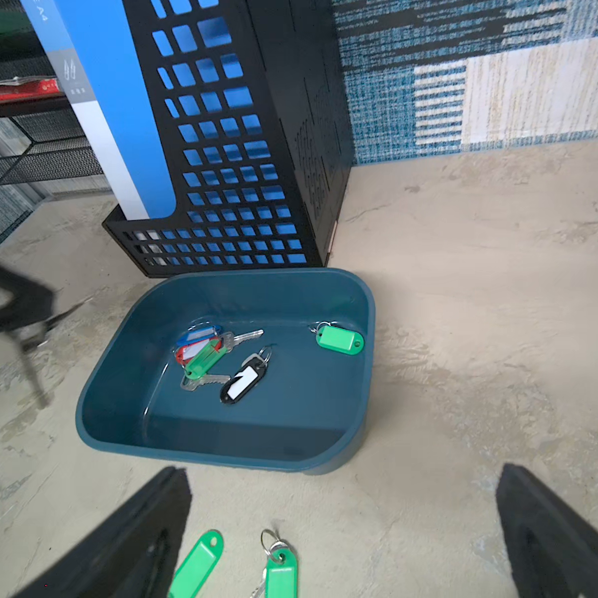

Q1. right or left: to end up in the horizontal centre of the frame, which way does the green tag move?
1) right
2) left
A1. 1)

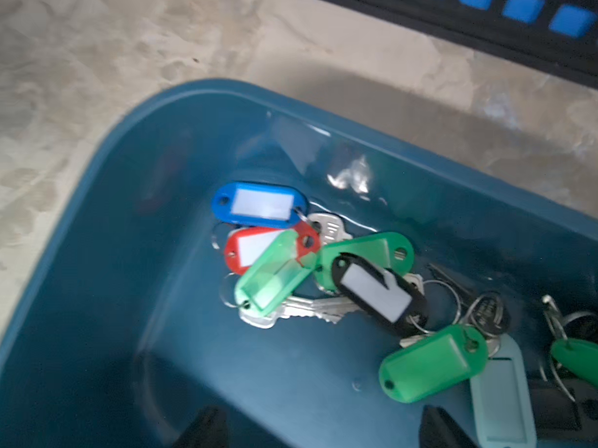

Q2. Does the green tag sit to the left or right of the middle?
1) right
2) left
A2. 1)

